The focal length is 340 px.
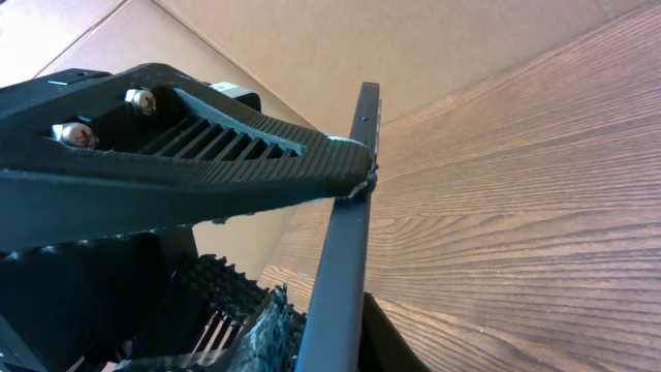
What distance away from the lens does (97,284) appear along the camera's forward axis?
10.3cm

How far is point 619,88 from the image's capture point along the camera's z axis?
33.0 cm

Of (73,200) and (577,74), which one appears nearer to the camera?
(73,200)

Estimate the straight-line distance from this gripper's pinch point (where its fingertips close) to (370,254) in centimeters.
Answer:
44.3

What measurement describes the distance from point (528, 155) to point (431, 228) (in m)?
0.144

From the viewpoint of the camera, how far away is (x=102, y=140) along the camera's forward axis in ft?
0.249

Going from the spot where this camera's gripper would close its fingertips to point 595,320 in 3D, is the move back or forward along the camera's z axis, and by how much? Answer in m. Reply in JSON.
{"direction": "forward", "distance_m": 0.147}

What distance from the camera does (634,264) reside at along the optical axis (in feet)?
0.792

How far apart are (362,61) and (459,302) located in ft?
1.543

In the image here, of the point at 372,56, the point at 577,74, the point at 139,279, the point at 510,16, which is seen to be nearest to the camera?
the point at 139,279

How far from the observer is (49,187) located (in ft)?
0.202

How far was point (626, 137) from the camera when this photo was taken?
0.976ft

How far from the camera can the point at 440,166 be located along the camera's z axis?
50.2 centimetres

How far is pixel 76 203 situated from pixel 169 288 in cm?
8.2

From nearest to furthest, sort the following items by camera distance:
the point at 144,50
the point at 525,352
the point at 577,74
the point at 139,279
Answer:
the point at 139,279 < the point at 525,352 < the point at 577,74 < the point at 144,50

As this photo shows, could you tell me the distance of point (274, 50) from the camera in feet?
2.451

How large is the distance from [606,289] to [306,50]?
0.624 meters

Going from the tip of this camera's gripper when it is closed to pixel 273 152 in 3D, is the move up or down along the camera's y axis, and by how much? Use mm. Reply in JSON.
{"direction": "up", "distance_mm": 43}

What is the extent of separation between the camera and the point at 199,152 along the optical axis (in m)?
0.079

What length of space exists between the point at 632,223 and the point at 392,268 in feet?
0.871

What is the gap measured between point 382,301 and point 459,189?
0.178 m

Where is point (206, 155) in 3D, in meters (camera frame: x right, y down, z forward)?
(-0.029, -0.007, 0.079)

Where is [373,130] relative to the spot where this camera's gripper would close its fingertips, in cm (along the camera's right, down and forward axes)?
(1.4, -5.1, 0.8)

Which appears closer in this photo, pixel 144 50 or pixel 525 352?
pixel 525 352

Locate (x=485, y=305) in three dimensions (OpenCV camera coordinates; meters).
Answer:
(0.151, 0.115, 0.318)

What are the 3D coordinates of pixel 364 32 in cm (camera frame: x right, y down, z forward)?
(6.3, -26.4, 58.1)

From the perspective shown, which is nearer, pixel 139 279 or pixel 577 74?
pixel 139 279
